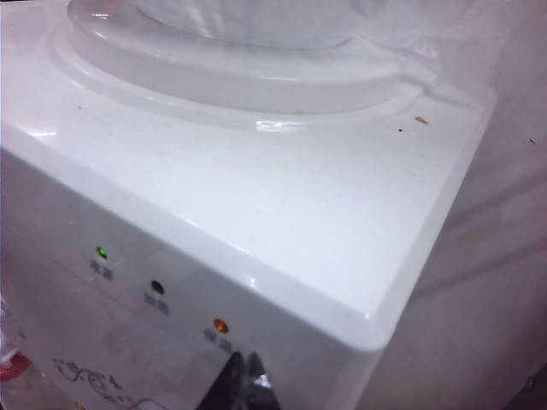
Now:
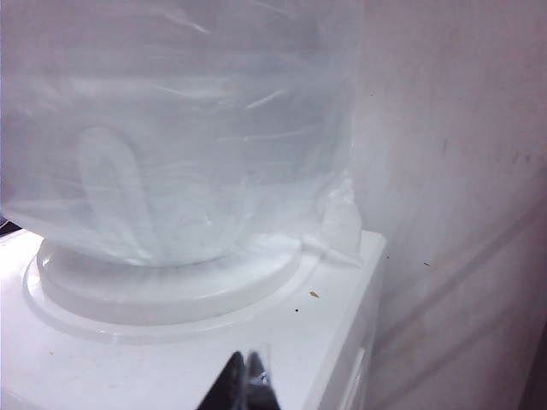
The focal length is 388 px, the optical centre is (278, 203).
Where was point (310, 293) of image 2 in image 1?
[416, 119]
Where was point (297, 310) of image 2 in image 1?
[400, 130]
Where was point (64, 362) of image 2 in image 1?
[96, 119]
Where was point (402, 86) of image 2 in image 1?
out of view
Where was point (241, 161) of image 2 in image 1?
out of view
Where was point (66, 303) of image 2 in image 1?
[102, 61]
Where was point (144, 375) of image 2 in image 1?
[203, 151]
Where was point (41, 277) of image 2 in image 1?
[72, 31]
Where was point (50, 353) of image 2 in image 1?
[79, 107]
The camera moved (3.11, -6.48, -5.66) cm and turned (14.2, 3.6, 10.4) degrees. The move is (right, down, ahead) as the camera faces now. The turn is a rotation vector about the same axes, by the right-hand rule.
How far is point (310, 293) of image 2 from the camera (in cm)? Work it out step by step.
Same point in image 1: (416, 119)
Lens distortion: small
Corrected for the turn = (416, 119) rotated by (-14.2, -3.6, -10.4) degrees = (378, 196)
Parallax in y = 196 − 293 = -97 px
Pixels from centre = 196 − 203 = -7 px
Depth = (focal length × move down − pixels from centre × move ahead) / parallax = (388 × (-6.48) − (-7) × (-5.66)) / (-97) = (-2514.24 − 39.62) / (-97) = -2553.86 / (-97) = 26.3 cm
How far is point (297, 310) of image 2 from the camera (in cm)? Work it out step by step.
Same point in image 1: (400, 130)
Lens distortion: small
Corrected for the turn = (400, 130) rotated by (-14.2, -3.6, -10.4) degrees = (365, 209)
Parallax in y = 209 − 310 = -101 px
Pixels from centre = 209 − 203 = 6 px
Depth = (focal length × move down − pixels from centre × move ahead) / parallax = (388 × (-6.48) − 6 × (-5.66)) / (-101) = (-2514.24 − (-33.96)) / (-101) = -2480.28 / (-101) = 24.6 cm
